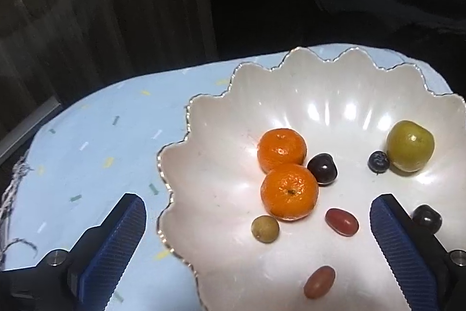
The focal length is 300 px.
the scalloped bowl-the blueberry at (321, 164) closer to camera: The blueberry
the small orange mandarin at (289, 188) width (real): 4.5 cm
